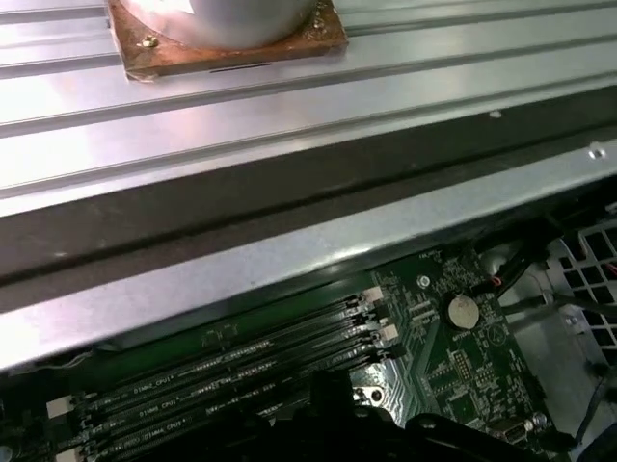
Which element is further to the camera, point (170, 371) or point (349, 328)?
point (349, 328)

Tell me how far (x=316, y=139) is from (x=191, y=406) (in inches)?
6.91

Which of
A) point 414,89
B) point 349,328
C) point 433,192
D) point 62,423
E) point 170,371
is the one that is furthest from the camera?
point 414,89

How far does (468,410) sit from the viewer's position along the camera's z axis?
210mm

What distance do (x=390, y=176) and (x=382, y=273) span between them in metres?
0.166

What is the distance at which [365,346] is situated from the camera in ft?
0.666

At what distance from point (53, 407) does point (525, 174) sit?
0.185 meters

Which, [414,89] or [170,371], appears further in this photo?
[414,89]

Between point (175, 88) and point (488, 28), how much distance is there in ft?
0.887

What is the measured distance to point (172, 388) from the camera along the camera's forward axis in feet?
0.589

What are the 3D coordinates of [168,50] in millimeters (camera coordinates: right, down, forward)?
(-90, -121, 246)

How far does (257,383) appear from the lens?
0.618 ft

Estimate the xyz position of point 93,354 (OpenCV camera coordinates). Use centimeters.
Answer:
(-9.7, 5.4, 17.1)

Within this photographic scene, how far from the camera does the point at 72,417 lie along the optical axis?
0.156 metres

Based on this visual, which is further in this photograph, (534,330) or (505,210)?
(534,330)

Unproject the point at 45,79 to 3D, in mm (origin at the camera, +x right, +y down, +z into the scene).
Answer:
(-159, -96, 230)

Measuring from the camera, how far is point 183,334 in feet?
0.618

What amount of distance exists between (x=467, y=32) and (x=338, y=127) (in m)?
0.162

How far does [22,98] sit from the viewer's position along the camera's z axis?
0.729ft

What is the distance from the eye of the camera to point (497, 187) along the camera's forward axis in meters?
0.068

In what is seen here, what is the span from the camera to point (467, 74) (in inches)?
11.98

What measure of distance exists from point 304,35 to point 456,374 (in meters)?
0.247

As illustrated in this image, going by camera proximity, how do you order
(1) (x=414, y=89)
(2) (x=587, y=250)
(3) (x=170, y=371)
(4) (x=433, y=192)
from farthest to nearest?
(1) (x=414, y=89) → (2) (x=587, y=250) → (3) (x=170, y=371) → (4) (x=433, y=192)
